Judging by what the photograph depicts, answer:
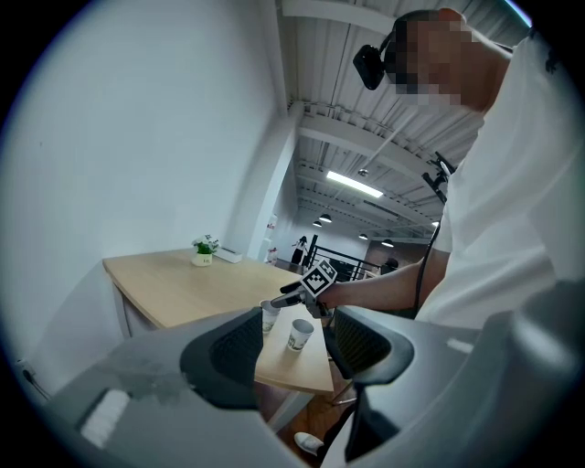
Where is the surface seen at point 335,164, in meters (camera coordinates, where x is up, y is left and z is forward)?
(1.653, -0.984, 2.970)

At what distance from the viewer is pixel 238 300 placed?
54.7 centimetres

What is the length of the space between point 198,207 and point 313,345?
1103 millimetres

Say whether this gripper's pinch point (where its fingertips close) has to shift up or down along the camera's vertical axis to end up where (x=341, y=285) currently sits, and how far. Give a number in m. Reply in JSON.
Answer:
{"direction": "down", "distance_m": 0.087}

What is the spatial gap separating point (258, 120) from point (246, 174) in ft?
1.990

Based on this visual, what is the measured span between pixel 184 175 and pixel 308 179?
3.406 m

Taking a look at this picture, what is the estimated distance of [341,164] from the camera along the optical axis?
2885mm

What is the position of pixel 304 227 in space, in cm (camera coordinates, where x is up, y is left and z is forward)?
(25.7, -35.0, 444.4)

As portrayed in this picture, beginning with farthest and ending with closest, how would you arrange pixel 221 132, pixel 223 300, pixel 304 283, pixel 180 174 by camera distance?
1. pixel 221 132
2. pixel 180 174
3. pixel 223 300
4. pixel 304 283

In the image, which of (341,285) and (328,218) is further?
(328,218)

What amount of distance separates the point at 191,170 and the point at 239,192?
27.77 inches

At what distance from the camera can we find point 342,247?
4.361 m

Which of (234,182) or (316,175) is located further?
(316,175)

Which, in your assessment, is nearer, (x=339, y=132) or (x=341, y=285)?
(x=341, y=285)

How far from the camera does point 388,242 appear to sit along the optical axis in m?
3.917

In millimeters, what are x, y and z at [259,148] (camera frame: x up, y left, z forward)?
(1037, 417, 1467)

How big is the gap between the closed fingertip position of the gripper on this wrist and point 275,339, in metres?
0.412

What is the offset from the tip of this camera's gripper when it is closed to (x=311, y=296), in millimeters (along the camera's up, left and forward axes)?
(-110, -38, 237)

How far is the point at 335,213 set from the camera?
438.6cm

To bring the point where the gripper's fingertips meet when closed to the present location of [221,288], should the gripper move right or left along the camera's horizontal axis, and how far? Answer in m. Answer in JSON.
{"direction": "left", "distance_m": 0.351}

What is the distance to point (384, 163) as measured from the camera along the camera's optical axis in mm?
1800

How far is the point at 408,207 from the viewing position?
10.806 ft

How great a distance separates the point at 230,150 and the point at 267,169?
0.577 m

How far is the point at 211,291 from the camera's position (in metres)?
0.533

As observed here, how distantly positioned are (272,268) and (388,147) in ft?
7.759

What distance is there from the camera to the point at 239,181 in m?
1.329

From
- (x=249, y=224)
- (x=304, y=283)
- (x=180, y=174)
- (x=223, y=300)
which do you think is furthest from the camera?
(x=249, y=224)
